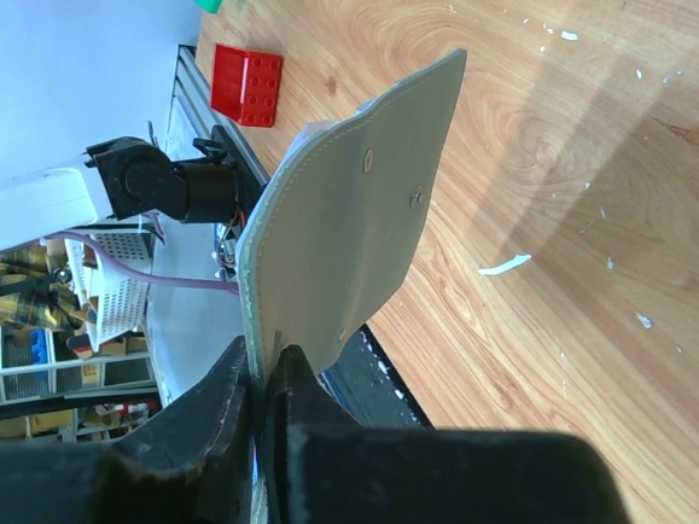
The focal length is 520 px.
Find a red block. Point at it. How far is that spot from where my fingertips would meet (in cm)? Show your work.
Where the fingertips would meet: pixel (268, 349), depth ≈ 14.9 cm
Red block: pixel (246, 69), depth ≈ 45.1 cm
Forward = object depth − fingertip depth = 45.1 − 14.9 = 30.2 cm
Right of the fingertips ≈ -3.1 cm
Down from the fingertips ≈ -20.8 cm
Straight-line distance = √(forward² + right² + down²) = √(30.2² + (-3.1)² + (-20.8)²) = 36.8 cm
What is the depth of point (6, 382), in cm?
405.4
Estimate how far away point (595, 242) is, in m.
0.22
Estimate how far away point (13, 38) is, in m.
0.64
